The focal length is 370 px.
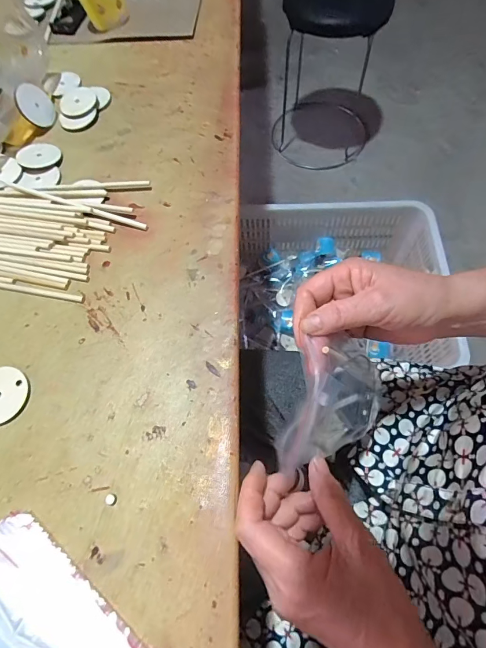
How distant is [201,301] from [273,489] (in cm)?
15.9

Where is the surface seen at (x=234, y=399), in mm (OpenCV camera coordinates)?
(-6, 57, 288)

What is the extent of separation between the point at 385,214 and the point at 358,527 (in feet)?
2.621

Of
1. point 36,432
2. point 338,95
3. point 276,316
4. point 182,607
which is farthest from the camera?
point 338,95

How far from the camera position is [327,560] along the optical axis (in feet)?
0.776

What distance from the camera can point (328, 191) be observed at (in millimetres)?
1284

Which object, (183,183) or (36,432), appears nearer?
(36,432)

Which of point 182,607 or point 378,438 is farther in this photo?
point 378,438

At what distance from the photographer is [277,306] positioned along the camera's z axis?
96.6 cm

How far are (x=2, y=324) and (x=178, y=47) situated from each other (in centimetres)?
38.1

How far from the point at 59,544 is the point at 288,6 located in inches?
43.75

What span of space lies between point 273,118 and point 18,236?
4.112 ft

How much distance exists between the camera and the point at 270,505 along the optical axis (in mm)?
275

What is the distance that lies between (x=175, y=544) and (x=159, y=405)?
0.302 feet

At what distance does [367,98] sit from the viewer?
1.324 metres

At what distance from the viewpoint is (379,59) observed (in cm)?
132.9

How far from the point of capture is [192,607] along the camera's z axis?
0.237 meters

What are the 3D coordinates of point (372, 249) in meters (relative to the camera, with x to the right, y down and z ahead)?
(0.356, -0.208, 1.021)

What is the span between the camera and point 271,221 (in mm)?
916

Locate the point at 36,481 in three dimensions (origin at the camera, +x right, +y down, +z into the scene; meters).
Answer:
(-0.146, 0.110, 0.272)

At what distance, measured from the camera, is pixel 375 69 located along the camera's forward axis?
1.325 meters

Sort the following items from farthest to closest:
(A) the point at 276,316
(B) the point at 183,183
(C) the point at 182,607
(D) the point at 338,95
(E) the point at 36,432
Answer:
(D) the point at 338,95, (A) the point at 276,316, (B) the point at 183,183, (E) the point at 36,432, (C) the point at 182,607

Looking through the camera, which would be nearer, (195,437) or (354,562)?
(354,562)
